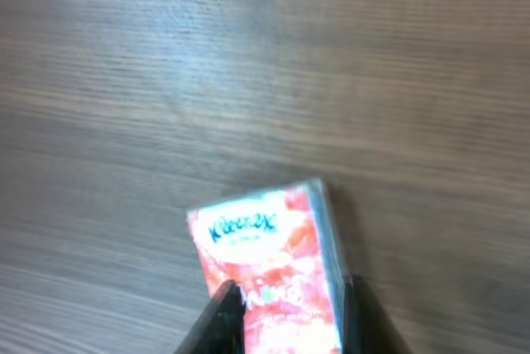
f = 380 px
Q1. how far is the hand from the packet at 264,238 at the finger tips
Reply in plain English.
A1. Measured from the fingertips, the packet at 264,238 is 0.029m away.

